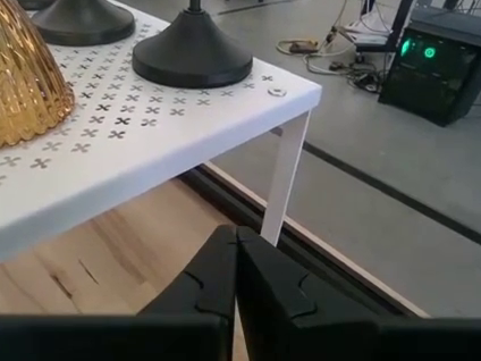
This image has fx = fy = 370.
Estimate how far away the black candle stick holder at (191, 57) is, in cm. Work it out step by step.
Physical size: about 4.8 cm
Edges: (170, 24), (242, 78)
Apparent size = sqrt((242 - 170)^2 + (78 - 24)^2) = 90 px
Distance from the camera = focal length * physical size / apparent size = 370 * 4.8 / 90 = 19.7 cm
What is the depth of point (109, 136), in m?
0.150
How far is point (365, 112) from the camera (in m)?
2.314
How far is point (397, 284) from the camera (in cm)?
129.8
